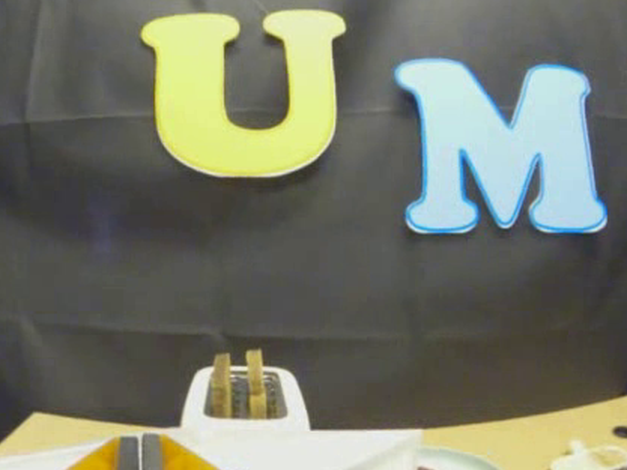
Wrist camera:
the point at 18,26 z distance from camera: 736mm
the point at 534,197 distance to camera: 794mm
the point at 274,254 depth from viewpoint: 768mm
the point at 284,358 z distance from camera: 771mm
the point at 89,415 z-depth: 746mm
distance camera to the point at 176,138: 757mm
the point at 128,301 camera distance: 747mm
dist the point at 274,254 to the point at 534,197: 478mm
